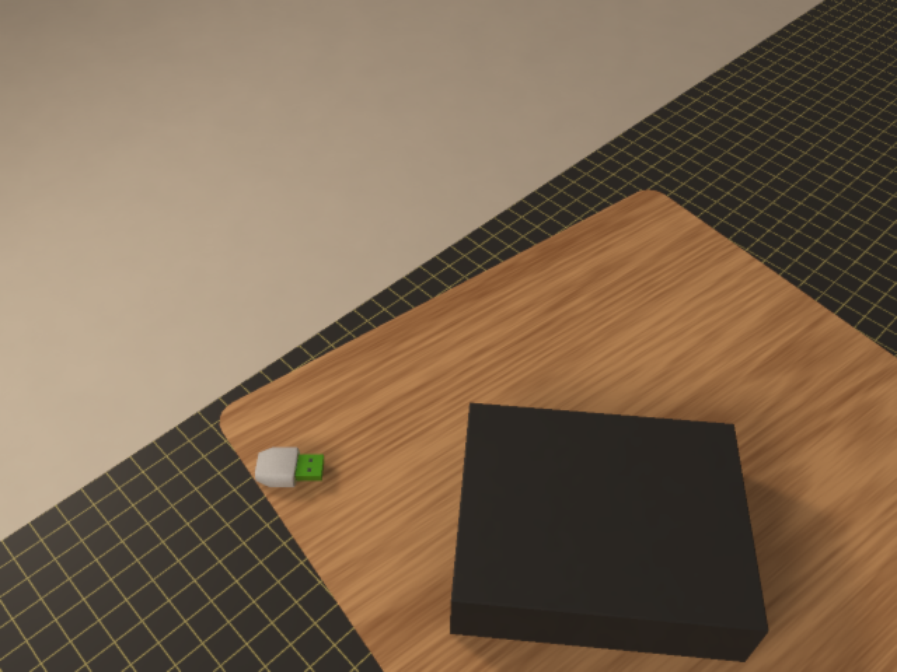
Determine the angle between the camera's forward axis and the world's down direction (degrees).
41°
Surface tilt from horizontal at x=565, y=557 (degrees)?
0°
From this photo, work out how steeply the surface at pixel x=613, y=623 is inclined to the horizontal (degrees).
89°
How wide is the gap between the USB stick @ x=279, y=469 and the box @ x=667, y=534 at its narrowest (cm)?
6.5 centimetres
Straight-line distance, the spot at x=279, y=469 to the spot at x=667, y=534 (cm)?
17.2 centimetres
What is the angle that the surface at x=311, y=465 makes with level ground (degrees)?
0°
